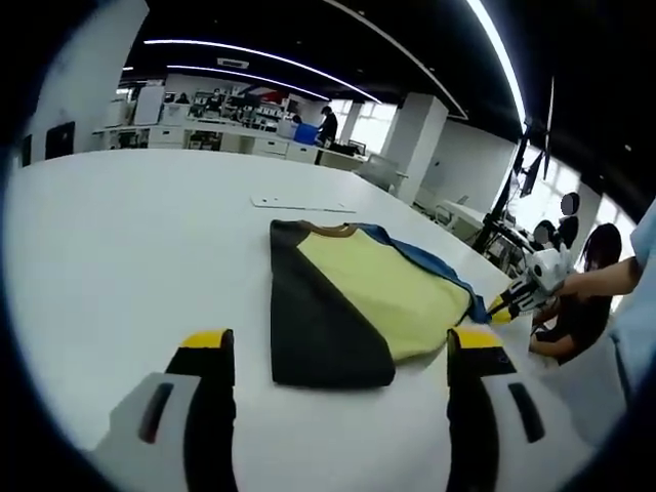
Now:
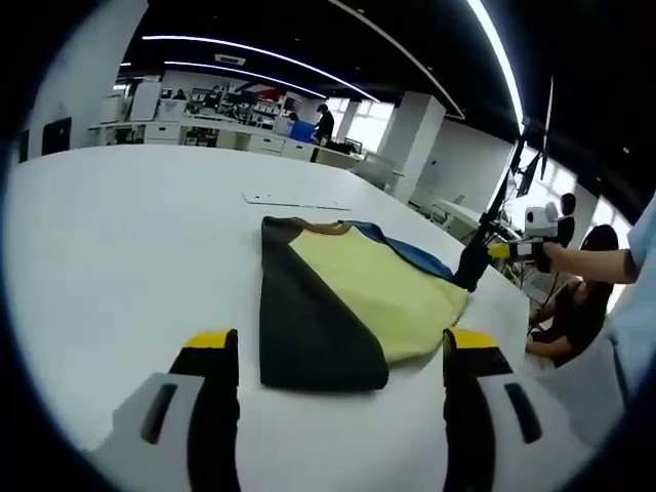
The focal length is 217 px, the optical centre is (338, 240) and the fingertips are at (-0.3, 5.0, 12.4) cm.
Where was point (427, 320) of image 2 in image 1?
[432, 320]
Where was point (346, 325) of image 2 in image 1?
[354, 325]
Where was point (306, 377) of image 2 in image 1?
[315, 375]
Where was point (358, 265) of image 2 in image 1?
[364, 267]
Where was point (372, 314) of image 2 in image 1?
[379, 314]
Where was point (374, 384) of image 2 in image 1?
[381, 382]
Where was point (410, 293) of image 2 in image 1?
[415, 294]
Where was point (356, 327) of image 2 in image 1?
[364, 327]
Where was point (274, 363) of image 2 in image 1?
[284, 362]
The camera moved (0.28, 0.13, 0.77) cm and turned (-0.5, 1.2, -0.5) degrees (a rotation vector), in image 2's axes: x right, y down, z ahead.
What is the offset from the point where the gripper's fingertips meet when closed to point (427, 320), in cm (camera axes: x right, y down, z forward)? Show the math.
Match in image 1: (432, 320)
Lens distortion: too large to triangulate
Estimated depth ≈ 24.5 cm
Right of the camera ≈ 11.4 cm
Down from the camera ≈ 10.1 cm
Offset = (right, down, depth) − fingertips = (11.4, 10.1, 24.5) − (-0.3, 5.0, 12.4) = (11.7, 5.1, 12.1) cm
Is that point where the fingertips would close? no
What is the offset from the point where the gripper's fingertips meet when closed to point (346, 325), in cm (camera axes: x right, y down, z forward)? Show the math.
Match in image 1: (354, 325)
Lens distortion: small
With the camera's turn undone = (354, 325) rotated by (0.5, -1.2, 0.5) degrees = (349, 323)
Parallax in x = 349 − 346 = 3 px, too small to triangulate
Estimated depth ≈ 20.5 cm
Right of the camera ≈ 0.8 cm
Down from the camera ≈ 8.5 cm
Offset = (right, down, depth) − fingertips = (0.8, 8.5, 20.5) − (-0.3, 5.0, 12.4) = (1.1, 3.5, 8.1) cm
Is that point where the fingertips would close? no
